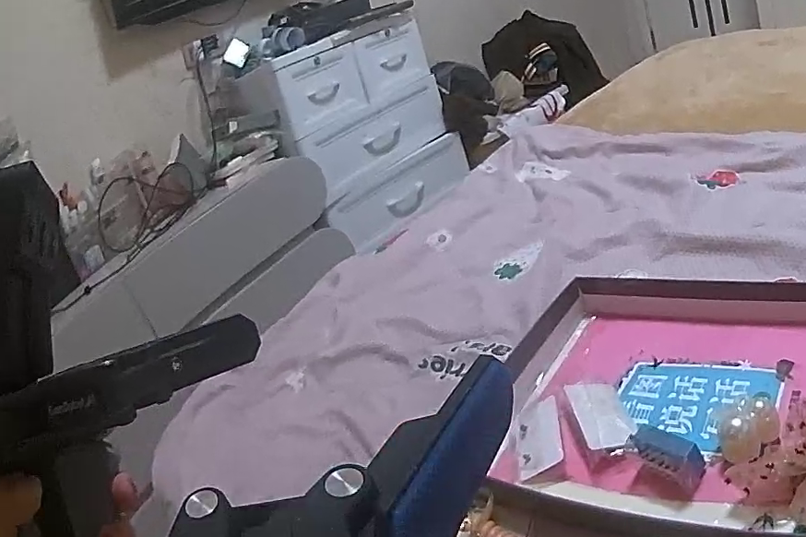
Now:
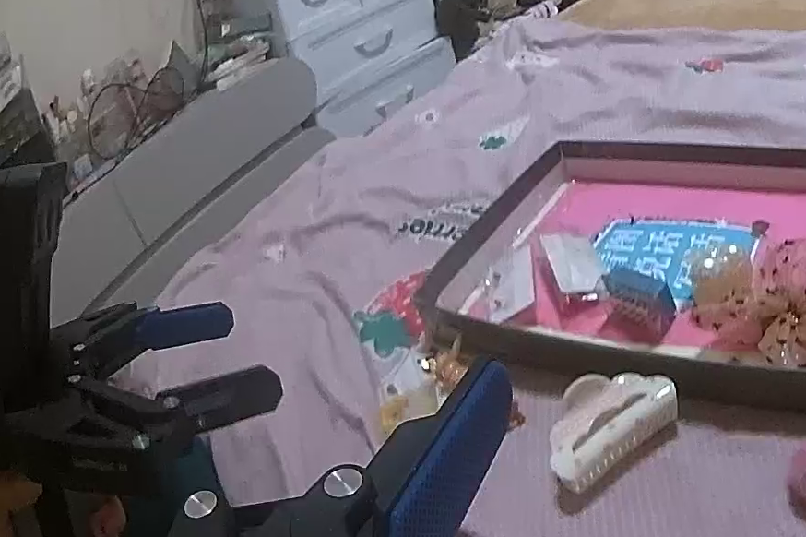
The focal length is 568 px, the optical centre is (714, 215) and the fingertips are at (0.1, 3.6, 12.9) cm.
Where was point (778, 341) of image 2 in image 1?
out of view
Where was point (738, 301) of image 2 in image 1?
[768, 464]
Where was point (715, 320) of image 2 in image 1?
[745, 482]
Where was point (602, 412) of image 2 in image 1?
out of view
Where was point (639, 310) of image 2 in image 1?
[669, 472]
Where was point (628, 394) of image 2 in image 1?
out of view
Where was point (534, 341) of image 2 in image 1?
[567, 504]
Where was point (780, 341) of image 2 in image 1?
out of view
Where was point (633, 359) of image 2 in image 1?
[667, 526]
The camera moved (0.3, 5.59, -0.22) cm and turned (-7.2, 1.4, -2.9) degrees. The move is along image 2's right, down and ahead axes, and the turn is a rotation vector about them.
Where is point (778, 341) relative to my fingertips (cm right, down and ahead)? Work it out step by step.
Match in image 1: out of view, so can't triangulate
Depth ≈ 29.6 cm
Right of the camera = (x - centre x) * depth / focal length = (778 - 714) * 29.6 / 568 = 3.3 cm
Down from the camera = (y - centre y) * depth / focal length = (341 - 215) * 29.6 / 568 = 6.6 cm
Offset = (right, down, depth) - fingertips = (3.3, 6.6, 29.6) - (0.1, 3.6, 12.9) = (3.2, 3.0, 16.7) cm
Between the fingers? no
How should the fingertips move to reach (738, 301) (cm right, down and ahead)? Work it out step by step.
Match in image 1: (768, 464)
Lens distortion: too large to triangulate
Depth ≈ 32.8 cm
Right of the camera = (x - centre x) * depth / focal length = (738 - 714) * 32.8 / 568 = 1.4 cm
Down from the camera = (y - centre y) * depth / focal length = (301 - 215) * 32.8 / 568 = 5.0 cm
Offset = (right, down, depth) - fingertips = (1.4, 5.0, 32.8) - (0.1, 3.6, 12.9) = (1.3, 1.4, 19.9) cm
Between the fingers? no
